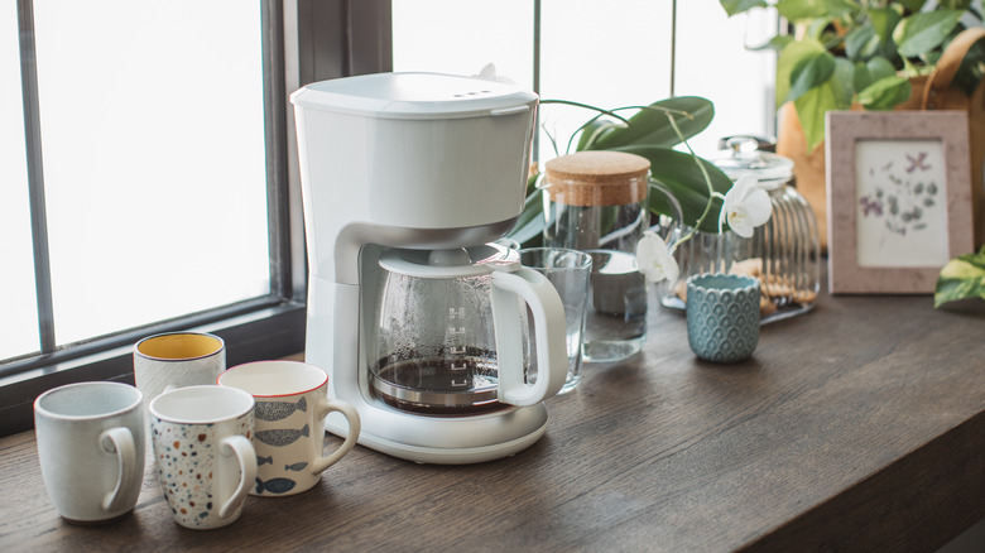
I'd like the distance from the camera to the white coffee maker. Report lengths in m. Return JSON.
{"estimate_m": 1.18}

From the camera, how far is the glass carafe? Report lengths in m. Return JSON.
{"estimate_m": 1.26}

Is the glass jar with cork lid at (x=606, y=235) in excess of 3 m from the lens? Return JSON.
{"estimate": false}

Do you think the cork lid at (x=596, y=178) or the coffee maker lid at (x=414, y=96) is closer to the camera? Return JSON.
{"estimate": "coffee maker lid"}

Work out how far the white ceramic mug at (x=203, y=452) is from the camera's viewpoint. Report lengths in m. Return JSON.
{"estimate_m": 1.10}

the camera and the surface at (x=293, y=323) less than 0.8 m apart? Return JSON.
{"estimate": false}

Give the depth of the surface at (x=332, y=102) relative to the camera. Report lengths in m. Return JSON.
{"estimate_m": 1.17}

